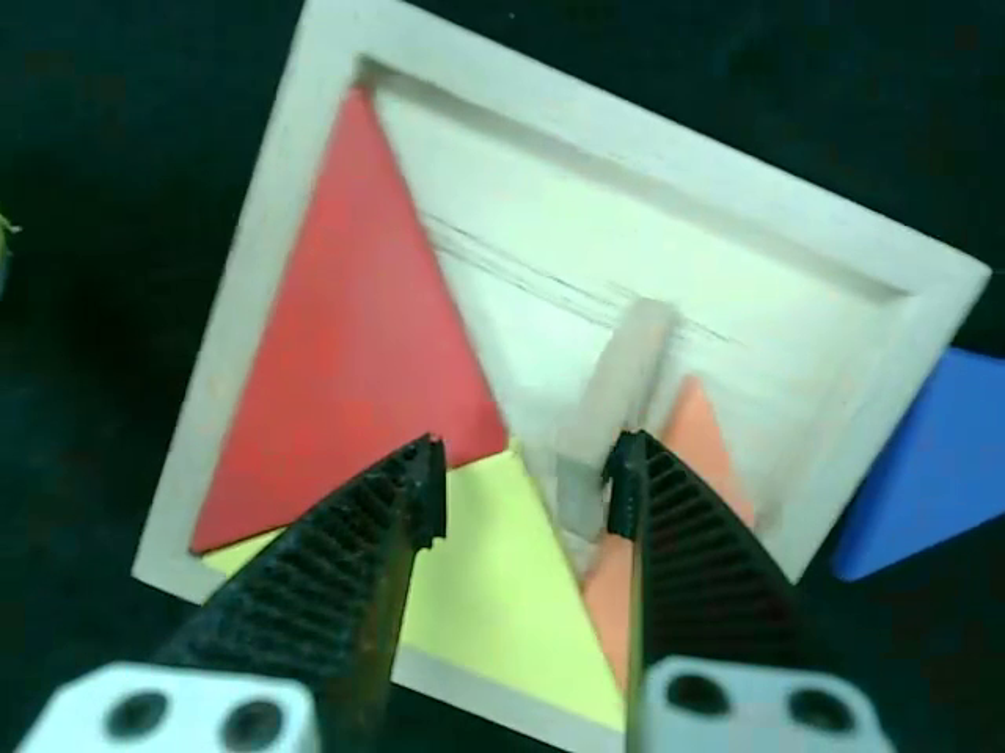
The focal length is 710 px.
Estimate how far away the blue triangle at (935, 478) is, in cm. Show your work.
Real size ≈ 2.5 cm
Opposite edges: (886, 447), (994, 515)
Size in pixels = √((994 − 886)² + (515 − 447)²) = 128 px
Depth = focal length × real size ÷ size in pixels = 710 × 2.5 ÷ 128 = 13.9 cm
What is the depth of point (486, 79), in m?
0.121
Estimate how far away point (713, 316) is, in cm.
13.2
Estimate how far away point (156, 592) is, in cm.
15.4
